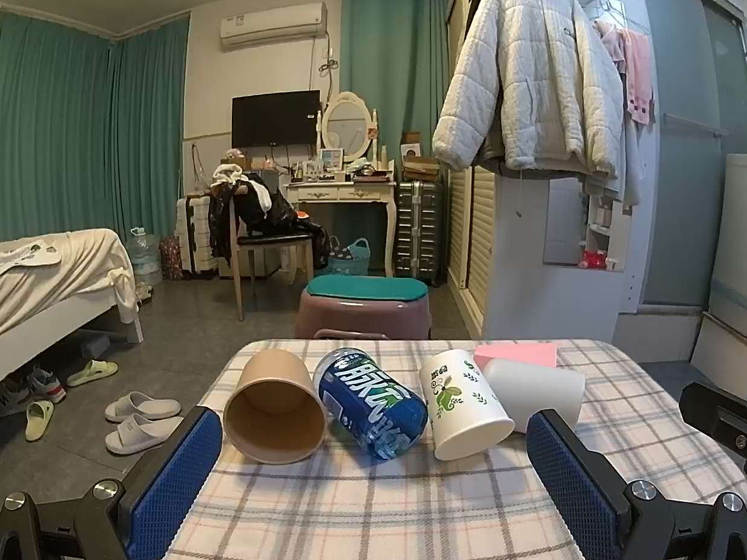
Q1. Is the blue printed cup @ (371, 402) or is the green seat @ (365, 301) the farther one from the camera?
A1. The green seat.

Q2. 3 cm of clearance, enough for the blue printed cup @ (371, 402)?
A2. No.

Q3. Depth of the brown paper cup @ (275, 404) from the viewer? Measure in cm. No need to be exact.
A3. 36 cm.

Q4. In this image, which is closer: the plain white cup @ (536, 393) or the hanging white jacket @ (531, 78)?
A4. The plain white cup.

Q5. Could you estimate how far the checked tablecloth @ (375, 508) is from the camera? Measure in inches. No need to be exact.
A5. 10 in.

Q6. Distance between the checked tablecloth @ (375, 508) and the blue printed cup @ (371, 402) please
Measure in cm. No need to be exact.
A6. 9 cm.

